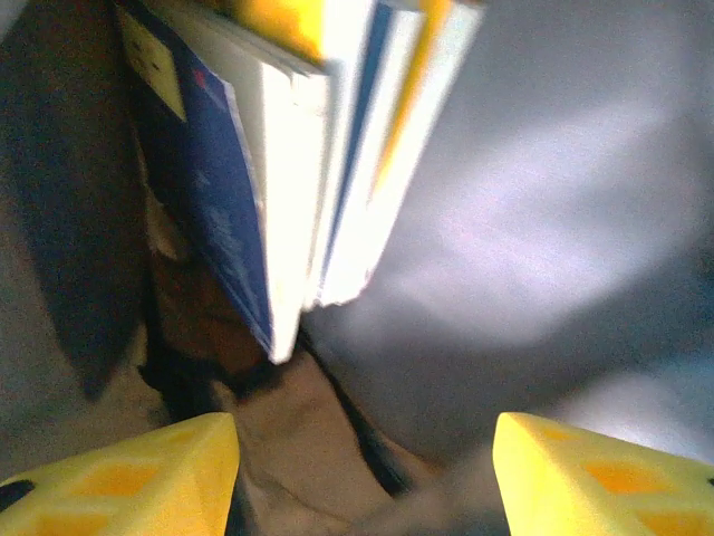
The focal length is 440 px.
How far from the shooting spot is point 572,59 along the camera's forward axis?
0.474ft

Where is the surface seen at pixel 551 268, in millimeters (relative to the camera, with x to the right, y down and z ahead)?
(72, -1, 162)

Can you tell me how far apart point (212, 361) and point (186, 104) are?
175mm

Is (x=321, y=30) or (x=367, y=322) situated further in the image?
(x=367, y=322)

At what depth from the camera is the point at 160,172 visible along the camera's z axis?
0.27 meters

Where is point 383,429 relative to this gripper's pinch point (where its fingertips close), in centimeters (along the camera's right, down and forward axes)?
(1.3, 5.8, 16.5)

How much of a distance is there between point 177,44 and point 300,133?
0.268 ft

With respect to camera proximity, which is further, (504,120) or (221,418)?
(504,120)

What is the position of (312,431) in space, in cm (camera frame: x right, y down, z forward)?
(-2.8, 9.6, 26.3)

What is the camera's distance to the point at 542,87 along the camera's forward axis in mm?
154

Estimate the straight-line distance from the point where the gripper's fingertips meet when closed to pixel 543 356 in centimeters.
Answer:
10.5

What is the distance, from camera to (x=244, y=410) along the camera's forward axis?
28.1cm

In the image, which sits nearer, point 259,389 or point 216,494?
point 216,494

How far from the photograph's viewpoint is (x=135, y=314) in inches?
10.75

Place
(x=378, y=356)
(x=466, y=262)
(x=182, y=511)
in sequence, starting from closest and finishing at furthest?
(x=182, y=511) → (x=466, y=262) → (x=378, y=356)

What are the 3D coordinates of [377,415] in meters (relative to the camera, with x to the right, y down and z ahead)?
(0.011, 0.086, 0.260)

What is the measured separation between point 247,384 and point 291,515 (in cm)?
8.9

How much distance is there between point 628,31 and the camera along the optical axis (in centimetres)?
13.1

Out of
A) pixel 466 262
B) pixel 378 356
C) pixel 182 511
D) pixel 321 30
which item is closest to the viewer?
pixel 182 511

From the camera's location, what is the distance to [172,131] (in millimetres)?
220

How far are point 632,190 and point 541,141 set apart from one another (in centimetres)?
3.6

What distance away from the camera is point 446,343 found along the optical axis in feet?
0.68

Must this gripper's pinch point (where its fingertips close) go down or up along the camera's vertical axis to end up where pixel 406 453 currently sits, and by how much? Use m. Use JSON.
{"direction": "down", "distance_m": 0.063}

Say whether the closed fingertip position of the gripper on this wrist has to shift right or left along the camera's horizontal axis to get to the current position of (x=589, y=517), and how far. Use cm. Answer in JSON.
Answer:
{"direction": "right", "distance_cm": 2.9}

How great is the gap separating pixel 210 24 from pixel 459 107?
0.338 feet

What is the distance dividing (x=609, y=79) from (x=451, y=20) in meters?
0.05

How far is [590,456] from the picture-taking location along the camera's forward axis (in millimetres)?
71
